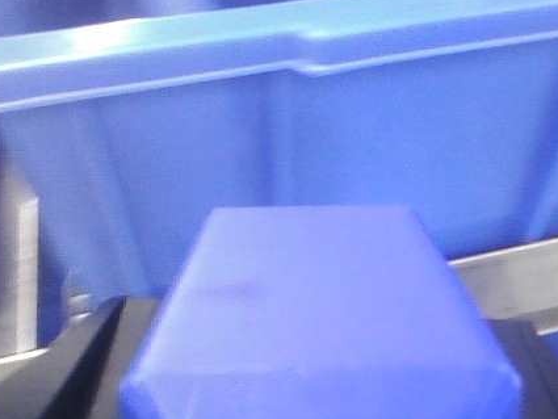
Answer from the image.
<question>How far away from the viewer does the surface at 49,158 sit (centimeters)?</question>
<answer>23.8 cm</answer>
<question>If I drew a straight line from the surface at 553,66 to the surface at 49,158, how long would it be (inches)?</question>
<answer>7.7 in</answer>
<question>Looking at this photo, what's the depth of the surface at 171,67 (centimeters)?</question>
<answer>21.6 cm</answer>
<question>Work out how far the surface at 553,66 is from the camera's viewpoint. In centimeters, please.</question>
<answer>25.7 cm</answer>
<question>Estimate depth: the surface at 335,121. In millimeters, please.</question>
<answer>246 mm</answer>
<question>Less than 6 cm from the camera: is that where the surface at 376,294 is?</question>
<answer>No</answer>
